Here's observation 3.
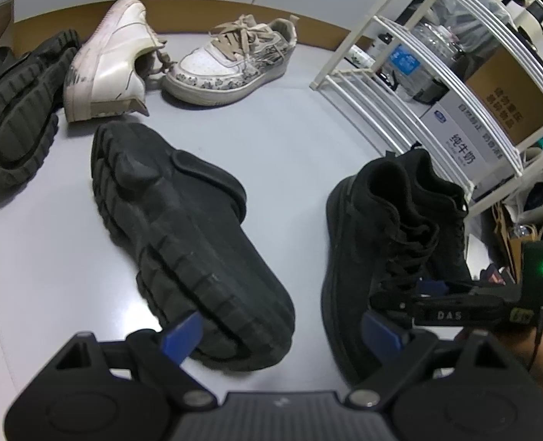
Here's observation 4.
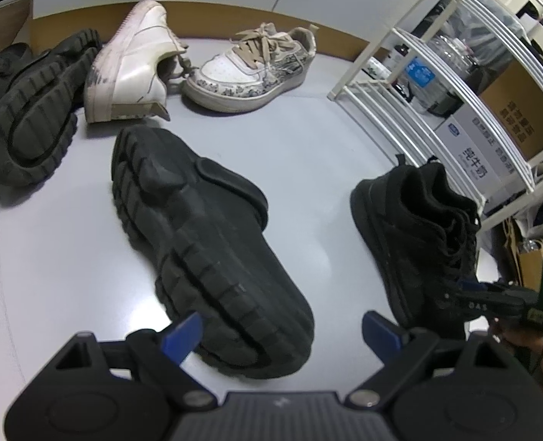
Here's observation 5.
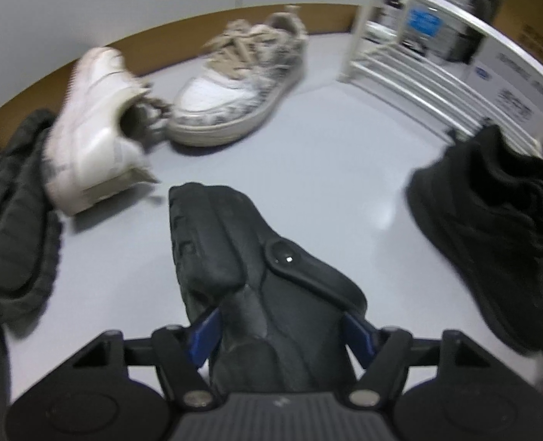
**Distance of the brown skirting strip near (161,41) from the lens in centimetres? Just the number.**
40.4

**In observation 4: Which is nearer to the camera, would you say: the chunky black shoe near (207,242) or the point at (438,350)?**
point at (438,350)

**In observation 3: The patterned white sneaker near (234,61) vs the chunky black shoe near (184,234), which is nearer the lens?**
chunky black shoe

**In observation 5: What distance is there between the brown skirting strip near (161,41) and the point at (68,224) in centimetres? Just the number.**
34.8

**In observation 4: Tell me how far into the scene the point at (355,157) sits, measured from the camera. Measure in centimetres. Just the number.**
49.8

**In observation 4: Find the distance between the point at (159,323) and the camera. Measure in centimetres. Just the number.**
24.3

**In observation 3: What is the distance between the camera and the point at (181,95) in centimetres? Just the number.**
37.0

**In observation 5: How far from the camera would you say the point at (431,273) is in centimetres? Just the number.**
27.3

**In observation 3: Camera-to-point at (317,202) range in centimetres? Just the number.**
40.2

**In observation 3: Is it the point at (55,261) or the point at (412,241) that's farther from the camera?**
point at (412,241)

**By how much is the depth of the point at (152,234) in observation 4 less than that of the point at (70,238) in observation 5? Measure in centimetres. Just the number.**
3.6

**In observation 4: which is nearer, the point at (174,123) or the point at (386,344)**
point at (386,344)

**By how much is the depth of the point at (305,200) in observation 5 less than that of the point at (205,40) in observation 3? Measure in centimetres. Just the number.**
20.9

